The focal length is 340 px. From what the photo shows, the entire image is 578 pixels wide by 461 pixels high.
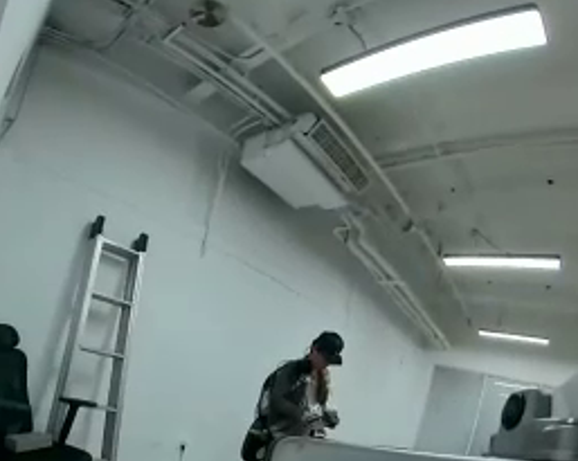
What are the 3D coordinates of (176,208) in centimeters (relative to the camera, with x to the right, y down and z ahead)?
(-87.6, -21.3, 277.7)

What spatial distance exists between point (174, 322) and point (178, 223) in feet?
2.68

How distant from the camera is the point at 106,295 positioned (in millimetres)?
1980

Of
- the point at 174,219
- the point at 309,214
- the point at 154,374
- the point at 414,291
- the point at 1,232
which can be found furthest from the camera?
the point at 414,291

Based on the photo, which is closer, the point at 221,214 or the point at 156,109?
the point at 156,109

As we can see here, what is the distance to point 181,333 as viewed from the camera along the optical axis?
2.57 meters

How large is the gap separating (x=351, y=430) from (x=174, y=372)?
11.231ft

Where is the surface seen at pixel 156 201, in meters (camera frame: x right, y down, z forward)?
(-0.992, -0.270, 2.630)

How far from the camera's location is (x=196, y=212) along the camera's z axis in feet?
9.64

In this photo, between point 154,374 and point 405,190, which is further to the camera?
point 405,190

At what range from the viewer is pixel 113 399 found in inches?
71.27

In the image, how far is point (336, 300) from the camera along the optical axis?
455.3 centimetres

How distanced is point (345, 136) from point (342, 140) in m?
0.09

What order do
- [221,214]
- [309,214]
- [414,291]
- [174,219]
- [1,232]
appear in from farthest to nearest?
[414,291] > [309,214] > [221,214] > [174,219] > [1,232]

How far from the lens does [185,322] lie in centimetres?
262.2

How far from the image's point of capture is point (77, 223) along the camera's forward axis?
6.759 ft

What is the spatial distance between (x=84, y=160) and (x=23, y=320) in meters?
1.23

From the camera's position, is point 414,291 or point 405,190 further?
point 414,291

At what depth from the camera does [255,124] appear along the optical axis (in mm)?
3312

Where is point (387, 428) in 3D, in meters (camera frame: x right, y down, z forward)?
(2.019, 3.266, 5.800)

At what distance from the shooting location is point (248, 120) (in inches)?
128.54

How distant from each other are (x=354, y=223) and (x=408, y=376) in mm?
4098

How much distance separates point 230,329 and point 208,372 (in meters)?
0.46
